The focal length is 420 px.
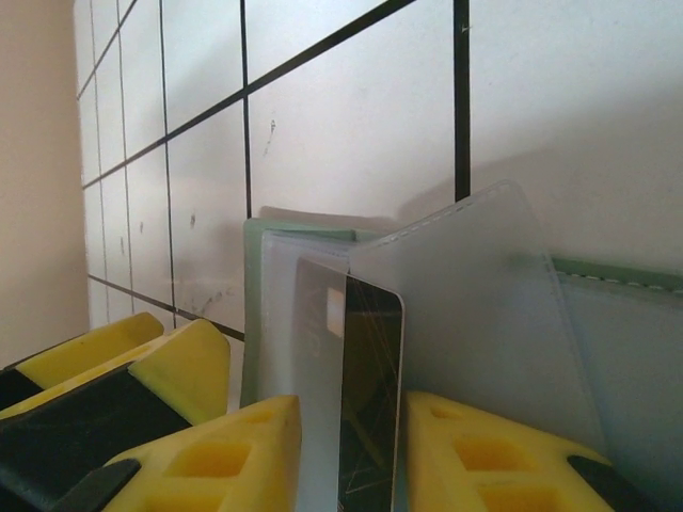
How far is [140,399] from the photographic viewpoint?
111mm

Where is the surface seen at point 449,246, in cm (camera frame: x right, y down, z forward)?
(2.3, -0.3, 8.9)

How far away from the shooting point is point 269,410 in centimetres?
8.1

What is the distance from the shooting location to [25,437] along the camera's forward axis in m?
0.095

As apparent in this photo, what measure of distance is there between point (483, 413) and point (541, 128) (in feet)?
0.176

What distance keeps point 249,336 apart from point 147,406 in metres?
0.059

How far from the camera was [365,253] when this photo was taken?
0.102 meters

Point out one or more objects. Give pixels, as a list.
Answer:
- clear sleeve [320, 320]

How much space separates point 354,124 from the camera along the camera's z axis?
0.384 ft

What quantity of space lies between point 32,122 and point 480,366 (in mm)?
595

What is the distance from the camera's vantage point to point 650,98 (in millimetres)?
65

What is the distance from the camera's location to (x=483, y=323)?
85 millimetres

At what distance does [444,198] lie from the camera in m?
0.096

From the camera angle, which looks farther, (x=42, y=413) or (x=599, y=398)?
(x=42, y=413)

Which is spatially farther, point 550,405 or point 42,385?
point 42,385

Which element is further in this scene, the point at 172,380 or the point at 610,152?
the point at 172,380

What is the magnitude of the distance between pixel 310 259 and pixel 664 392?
0.285 feet

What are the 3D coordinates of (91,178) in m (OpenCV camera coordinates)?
(-0.262, -0.086, 0.438)
